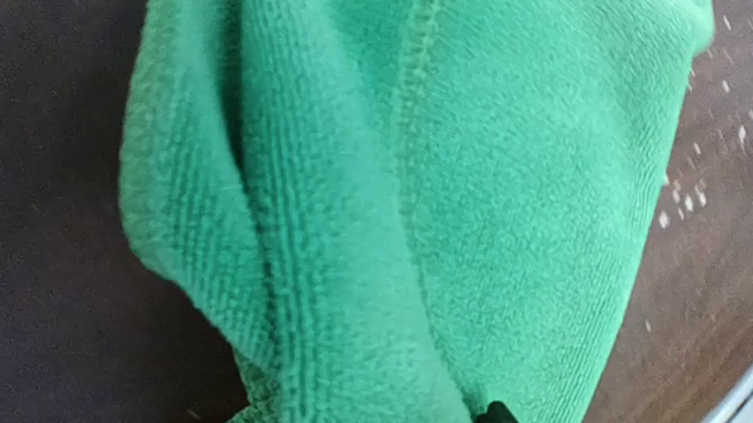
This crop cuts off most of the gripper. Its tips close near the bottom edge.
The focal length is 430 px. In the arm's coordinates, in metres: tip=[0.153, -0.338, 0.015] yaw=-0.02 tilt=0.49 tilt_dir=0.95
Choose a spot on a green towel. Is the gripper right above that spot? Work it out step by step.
Green towel: pixel (406, 96)
Spot straight below the gripper: (408, 422)
Gap right in the image ≈ -0.001 m
Gap up in the image ≈ 0.076 m
Image right, in the arm's axes = (cos(yaw), sin(yaw)) = (cos(-0.02), sin(-0.02)) = (1.000, -0.020)
Image up, in the arm's axes = (-sin(yaw), cos(yaw)) = (0.020, 1.000)
Move = gap right × image right + gap up × image up = -0.001 × (1.000, -0.020) + 0.076 × (0.020, 1.000) = (0.001, 0.076) m
Goal = tip + move = (0.153, -0.338) + (0.001, 0.076) = (0.154, -0.262) m
Distance to move = √(0.001² + 0.076²) = 0.076 m
Lined up (within 0.02 m)? 0.076 ≥ 0.02, so no
